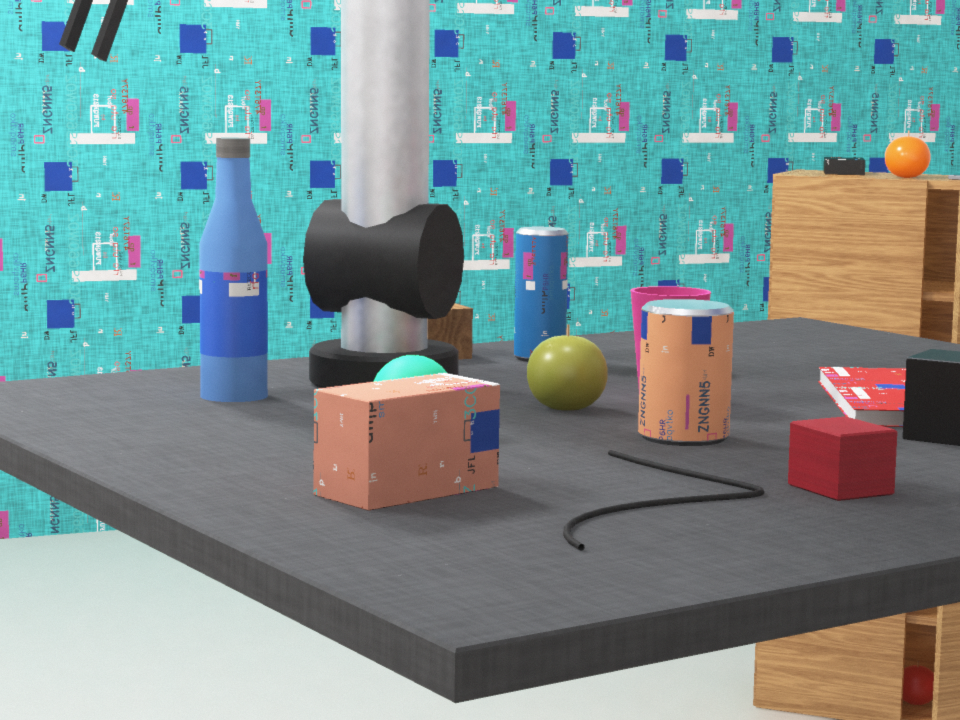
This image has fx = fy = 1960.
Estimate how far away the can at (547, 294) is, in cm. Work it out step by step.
Physical size ≈ 5.1 cm
Opposite edges: (515, 294), (566, 294)
Apparent size = 566 - 515 = 51 px
Depth = focal length * physical size / apparent size = 1960 * 5.1 / 51 = 196.0 cm
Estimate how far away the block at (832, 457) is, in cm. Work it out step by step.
Physical size ≈ 7.5 cm
Opposite edges: (789, 456), (895, 460)
Apparent size = sqrt((895 - 789)^2 + (460 - 456)^2) = 106 px
Depth = focal length * physical size / apparent size = 1960 * 7.5 / 106 = 138.7 cm
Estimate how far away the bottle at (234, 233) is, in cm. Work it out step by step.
Physical size ≈ 23.2 cm
Opposite edges: (234, 137), (234, 401)
Apparent size = 401 - 137 = 264 px
Depth = focal length * physical size / apparent size = 1960 * 23.2 / 264 = 172.2 cm
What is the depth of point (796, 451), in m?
1.41
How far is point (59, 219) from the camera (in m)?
4.78
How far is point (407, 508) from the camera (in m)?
1.33
